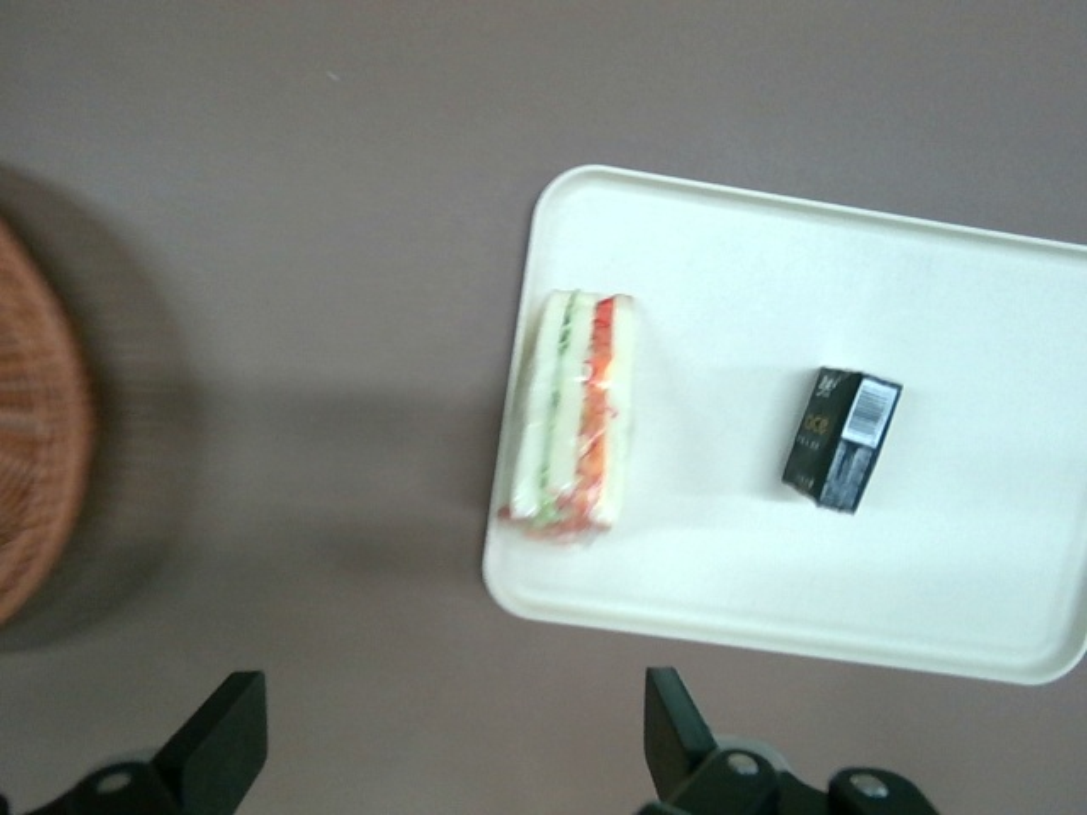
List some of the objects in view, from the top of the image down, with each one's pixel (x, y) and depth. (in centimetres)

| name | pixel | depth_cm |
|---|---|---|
| wrapped sandwich | [574, 404] | 32.1 |
| brown wicker basket | [46, 423] | 33.1 |
| small black box | [839, 438] | 34.2 |
| white tray | [965, 550] | 40.4 |

